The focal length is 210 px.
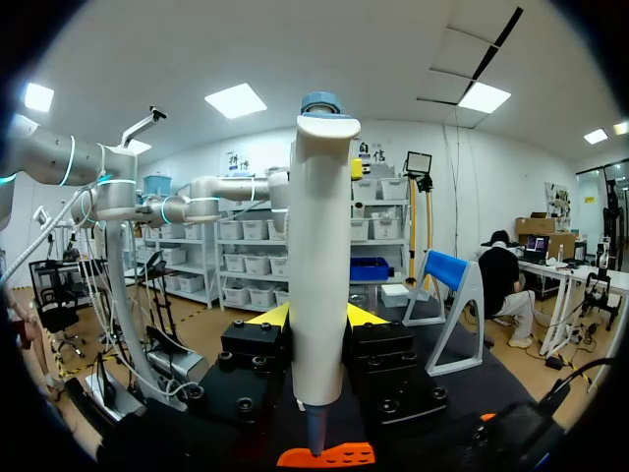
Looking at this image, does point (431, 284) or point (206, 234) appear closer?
point (431, 284)

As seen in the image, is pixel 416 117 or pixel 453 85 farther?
pixel 416 117

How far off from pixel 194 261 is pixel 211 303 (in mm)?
865

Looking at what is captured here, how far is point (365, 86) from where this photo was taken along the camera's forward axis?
6.077 ft

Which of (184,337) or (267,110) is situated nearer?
(184,337)

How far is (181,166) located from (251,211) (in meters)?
1.949

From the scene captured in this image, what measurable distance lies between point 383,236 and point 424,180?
80.0cm

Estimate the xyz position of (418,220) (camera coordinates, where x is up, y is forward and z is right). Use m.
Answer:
(0.116, 2.490, 1.297)

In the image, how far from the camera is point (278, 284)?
8.609 ft

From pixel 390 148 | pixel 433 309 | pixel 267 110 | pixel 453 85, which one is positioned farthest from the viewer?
pixel 390 148

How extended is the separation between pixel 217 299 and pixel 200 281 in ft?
1.441

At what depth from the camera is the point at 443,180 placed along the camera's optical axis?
96.97 inches

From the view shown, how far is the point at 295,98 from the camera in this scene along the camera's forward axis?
2138 millimetres

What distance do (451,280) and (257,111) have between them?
2820 millimetres

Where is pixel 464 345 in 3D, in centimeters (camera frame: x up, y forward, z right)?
(-33.3, 41.5, 41.8)

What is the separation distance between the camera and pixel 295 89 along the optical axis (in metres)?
1.959

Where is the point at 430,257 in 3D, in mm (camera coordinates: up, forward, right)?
(-86, 580, 352)

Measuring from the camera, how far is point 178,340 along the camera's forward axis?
139.7 cm

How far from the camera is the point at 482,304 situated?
321 mm

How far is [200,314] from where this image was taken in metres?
2.243

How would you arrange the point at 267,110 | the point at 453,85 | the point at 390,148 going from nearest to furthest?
1. the point at 453,85
2. the point at 267,110
3. the point at 390,148

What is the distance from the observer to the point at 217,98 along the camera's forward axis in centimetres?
184.6

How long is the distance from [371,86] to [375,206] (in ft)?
4.571
